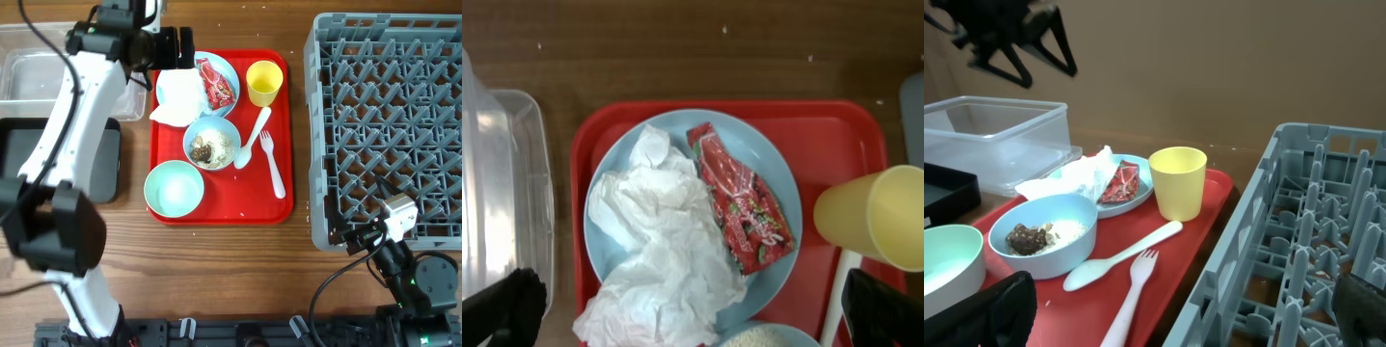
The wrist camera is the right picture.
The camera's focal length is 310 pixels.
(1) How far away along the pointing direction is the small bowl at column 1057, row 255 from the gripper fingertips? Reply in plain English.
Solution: In the pointing direction, the distance still to close between the jaws and the small bowl at column 1057, row 255 is 18.4 cm.
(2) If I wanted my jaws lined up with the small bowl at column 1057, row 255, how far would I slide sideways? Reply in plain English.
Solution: Lining my fingers up with the small bowl at column 1057, row 255 takes a sideways move of 13.2 cm to the left.
